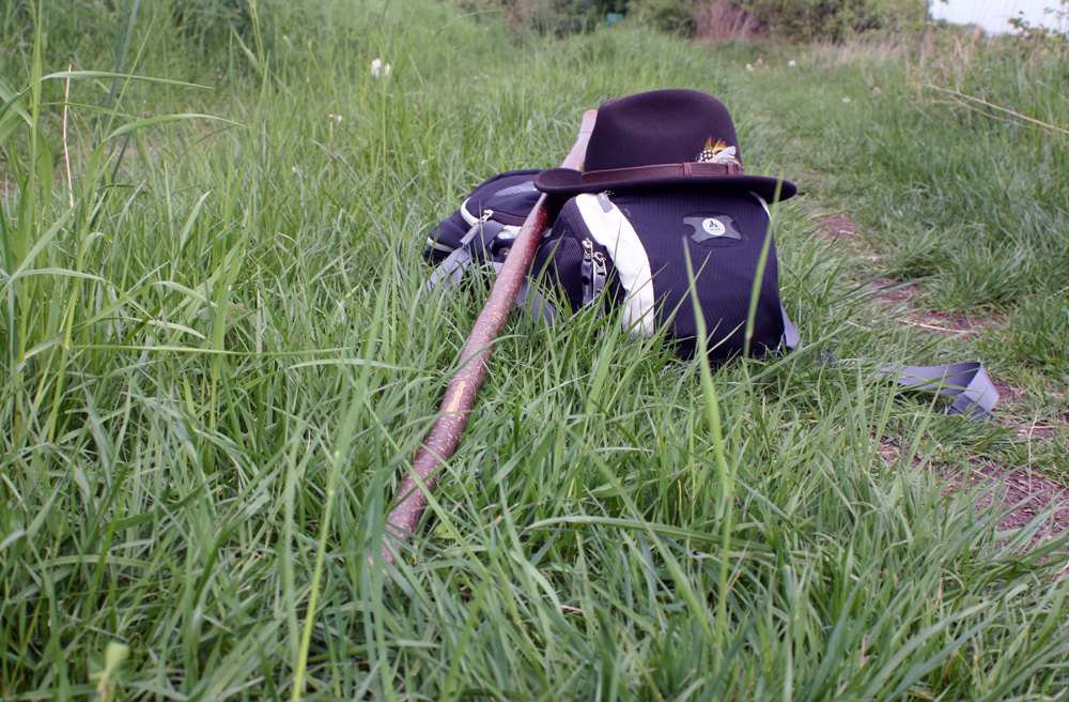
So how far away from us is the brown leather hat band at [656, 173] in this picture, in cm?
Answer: 89.5 cm
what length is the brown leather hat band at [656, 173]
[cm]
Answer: 21.5 cm
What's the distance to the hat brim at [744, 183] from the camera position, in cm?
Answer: 86.3 cm
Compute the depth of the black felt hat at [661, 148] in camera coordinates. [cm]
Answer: 92.1 cm
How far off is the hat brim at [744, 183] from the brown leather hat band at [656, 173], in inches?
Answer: 4.4 in
